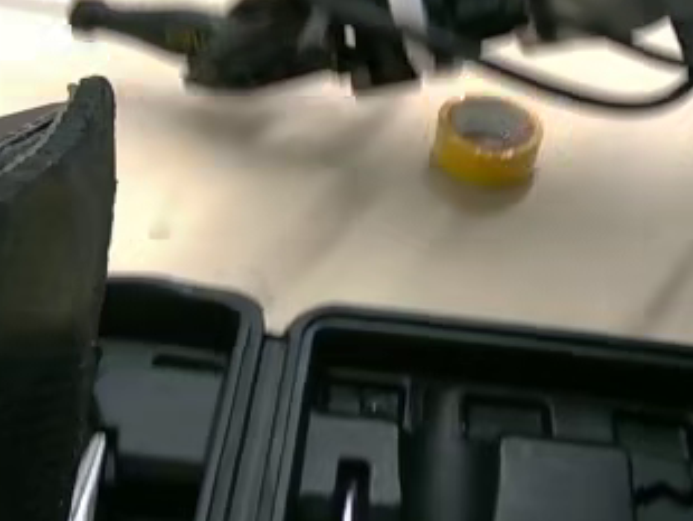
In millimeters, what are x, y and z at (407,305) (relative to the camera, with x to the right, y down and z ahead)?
(23, 16, 335)

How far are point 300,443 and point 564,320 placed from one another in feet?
0.404

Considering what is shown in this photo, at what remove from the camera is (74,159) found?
81 mm

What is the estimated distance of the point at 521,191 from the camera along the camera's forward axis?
0.387m

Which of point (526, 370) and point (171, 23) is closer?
point (526, 370)

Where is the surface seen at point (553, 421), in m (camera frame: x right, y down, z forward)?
(0.065, 0.051, 0.279)

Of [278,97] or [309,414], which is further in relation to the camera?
[278,97]

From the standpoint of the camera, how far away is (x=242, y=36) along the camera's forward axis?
14.99 inches

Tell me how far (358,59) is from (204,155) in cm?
8.4

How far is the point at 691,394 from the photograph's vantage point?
0.282m

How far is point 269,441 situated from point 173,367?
43mm

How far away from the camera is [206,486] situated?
249 mm

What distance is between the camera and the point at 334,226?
0.366m

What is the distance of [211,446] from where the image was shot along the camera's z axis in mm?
260

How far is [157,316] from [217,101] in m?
0.172

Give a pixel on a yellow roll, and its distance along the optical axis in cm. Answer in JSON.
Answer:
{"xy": [490, 139], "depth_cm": 38.0}

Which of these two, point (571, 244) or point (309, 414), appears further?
point (571, 244)

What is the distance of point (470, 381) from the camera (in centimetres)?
28.5
